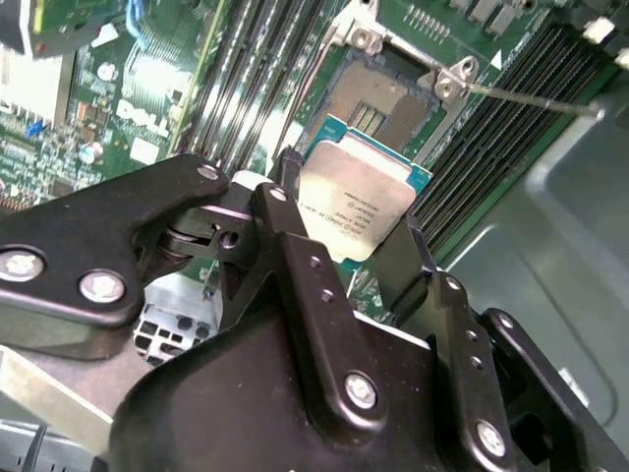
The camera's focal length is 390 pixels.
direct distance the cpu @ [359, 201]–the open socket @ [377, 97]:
68 mm.
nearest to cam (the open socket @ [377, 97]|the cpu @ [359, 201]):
The cpu.
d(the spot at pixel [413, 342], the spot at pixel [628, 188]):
135 mm.
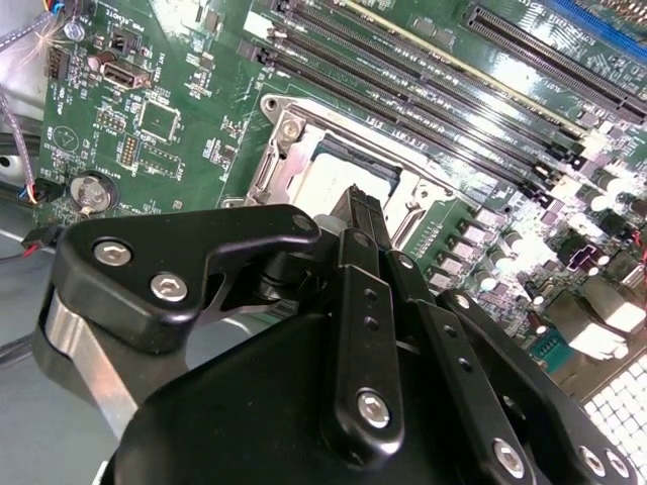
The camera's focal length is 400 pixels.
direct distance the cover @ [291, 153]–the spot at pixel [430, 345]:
119 mm.
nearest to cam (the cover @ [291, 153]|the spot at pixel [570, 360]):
The cover @ [291, 153].
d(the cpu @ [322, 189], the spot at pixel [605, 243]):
149 mm.
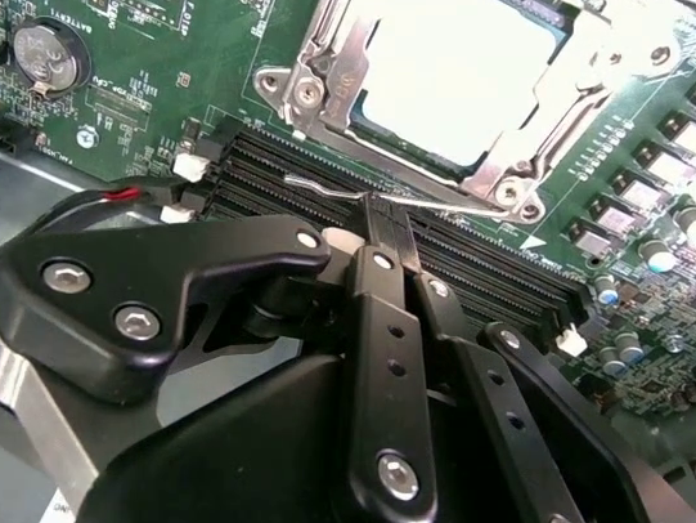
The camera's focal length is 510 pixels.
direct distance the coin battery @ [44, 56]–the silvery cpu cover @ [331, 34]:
90 mm.
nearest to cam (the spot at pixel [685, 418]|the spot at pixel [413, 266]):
The spot at pixel [413, 266].
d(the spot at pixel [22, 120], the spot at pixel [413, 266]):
146 mm.
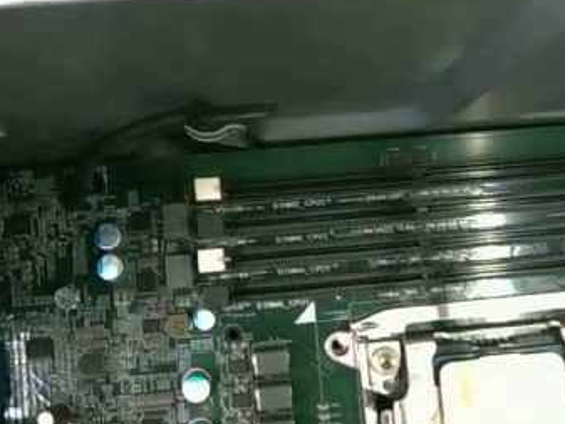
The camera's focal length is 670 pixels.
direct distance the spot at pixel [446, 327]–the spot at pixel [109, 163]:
115 mm.
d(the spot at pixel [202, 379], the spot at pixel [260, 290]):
31 mm.
